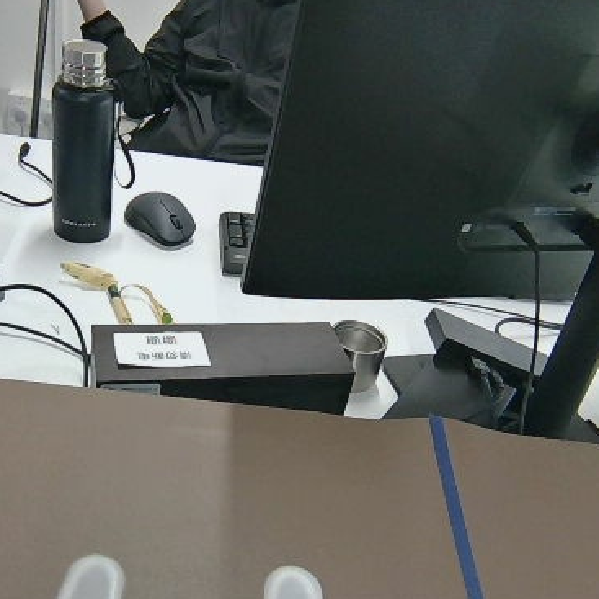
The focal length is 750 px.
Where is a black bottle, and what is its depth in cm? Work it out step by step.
Location: (84, 93)
Edge pixels: (83, 41), (83, 242)
Apparent size = 242 − 41 = 201 px
True size ≈ 22.8 cm
Depth = focal length × true size ÷ apparent size = 750 × 22.8 ÷ 201 = 85.1 cm
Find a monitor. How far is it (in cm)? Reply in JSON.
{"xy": [461, 85], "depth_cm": 53.1}
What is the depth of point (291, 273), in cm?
61.4
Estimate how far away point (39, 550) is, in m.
0.432
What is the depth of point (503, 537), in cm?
48.3
